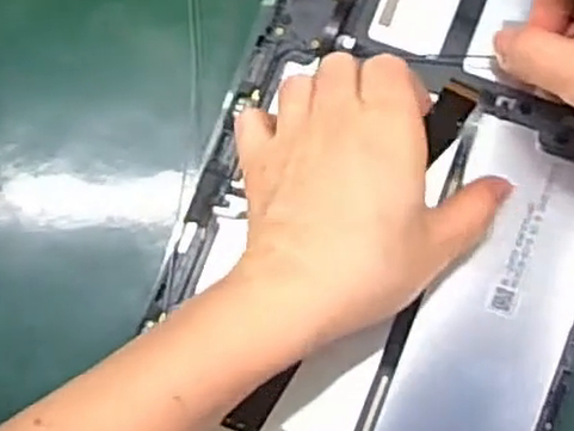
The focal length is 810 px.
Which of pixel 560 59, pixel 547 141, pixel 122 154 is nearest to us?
pixel 560 59

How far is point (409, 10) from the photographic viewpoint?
1.017 ft

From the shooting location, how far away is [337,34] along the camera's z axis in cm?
30.6

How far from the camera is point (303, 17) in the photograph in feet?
1.029

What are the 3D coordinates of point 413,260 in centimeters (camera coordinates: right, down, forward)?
(3.9, 1.4, 24.5)

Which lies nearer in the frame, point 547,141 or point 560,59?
point 560,59

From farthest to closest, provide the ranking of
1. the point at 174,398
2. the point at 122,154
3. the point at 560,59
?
1. the point at 122,154
2. the point at 560,59
3. the point at 174,398

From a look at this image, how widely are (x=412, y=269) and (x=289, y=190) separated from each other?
0.045 metres

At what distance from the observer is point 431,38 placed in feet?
1.003

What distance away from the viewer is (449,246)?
0.861ft

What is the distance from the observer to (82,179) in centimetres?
32.8

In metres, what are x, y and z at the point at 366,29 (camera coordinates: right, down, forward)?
(0.031, -0.070, 0.310)

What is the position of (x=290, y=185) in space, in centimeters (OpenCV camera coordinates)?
(0.1, -0.9, 25.4)

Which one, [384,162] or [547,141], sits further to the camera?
[547,141]

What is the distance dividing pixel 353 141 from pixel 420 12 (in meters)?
0.085

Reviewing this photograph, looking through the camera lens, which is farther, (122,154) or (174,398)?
(122,154)

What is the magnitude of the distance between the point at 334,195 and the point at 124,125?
12.1cm

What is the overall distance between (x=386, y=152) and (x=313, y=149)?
0.076 feet

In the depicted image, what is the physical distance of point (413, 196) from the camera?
9.83 inches

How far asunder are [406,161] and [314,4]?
0.094m

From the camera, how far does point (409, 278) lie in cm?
24.3

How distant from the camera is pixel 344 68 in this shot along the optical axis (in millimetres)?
280
